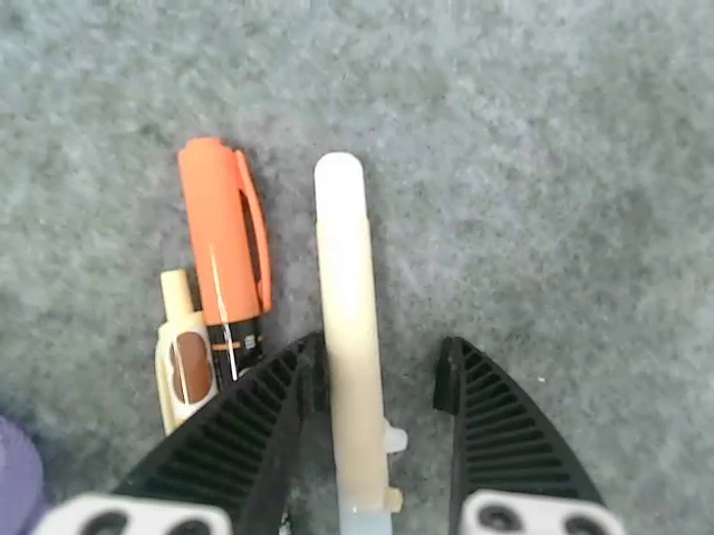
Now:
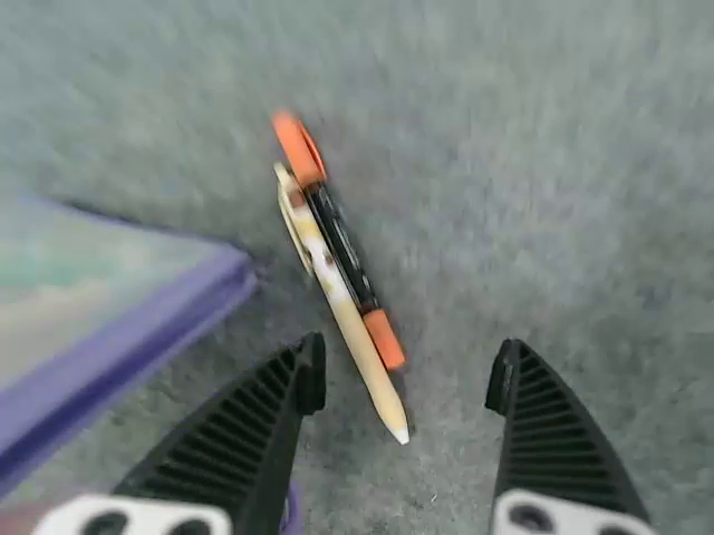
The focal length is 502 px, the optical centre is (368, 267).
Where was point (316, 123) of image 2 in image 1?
[263, 169]
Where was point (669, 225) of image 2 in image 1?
out of view
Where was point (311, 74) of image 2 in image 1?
[280, 47]
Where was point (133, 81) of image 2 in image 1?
out of view
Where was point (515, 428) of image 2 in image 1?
on the gripper
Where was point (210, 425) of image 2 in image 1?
on the gripper
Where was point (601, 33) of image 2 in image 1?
out of view
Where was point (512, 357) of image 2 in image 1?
on the gripper
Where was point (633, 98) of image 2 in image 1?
out of view
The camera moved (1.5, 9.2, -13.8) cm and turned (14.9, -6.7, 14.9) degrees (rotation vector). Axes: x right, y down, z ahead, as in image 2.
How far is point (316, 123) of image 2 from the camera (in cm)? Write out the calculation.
Match in image 1: (263, 169)
Lens distortion: small
With the camera's turn undone = (263, 169) rotated by (-14.9, 6.7, -14.9) degrees = (319, 322)
Parallax in y = 322 - 123 = 199 px
Pixels from centre = 322 - 267 = 55 px
Depth = (focal length * move down - pixels from centre * move ahead) / parallax = (502 * 9.2 - 55 * (-13.8)) / 199 = (4618.4 - (-759)) / 199 = 5377.4 / 199 = 27.0 cm
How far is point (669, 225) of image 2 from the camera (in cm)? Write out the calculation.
Match in image 1: out of view, so can't triangulate
Estimated depth ≈ 23.5 cm
